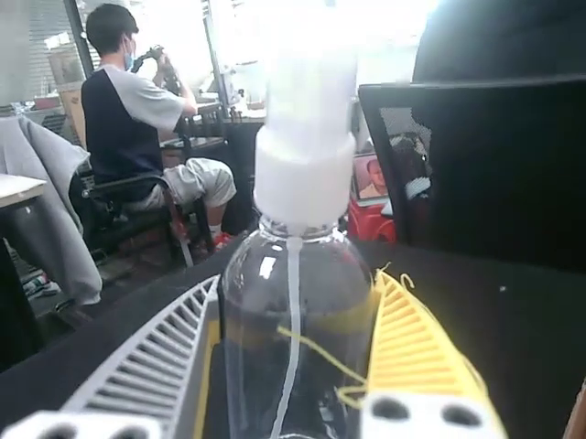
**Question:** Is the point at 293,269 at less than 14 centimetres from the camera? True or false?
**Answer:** true

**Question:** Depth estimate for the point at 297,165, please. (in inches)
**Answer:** approximately 3.6 inches

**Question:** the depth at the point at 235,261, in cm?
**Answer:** approximately 11.2 centimetres

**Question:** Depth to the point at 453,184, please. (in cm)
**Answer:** approximately 62.4 centimetres

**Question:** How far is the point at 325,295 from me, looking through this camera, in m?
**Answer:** approximately 0.102 metres

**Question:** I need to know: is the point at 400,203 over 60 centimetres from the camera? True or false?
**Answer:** true

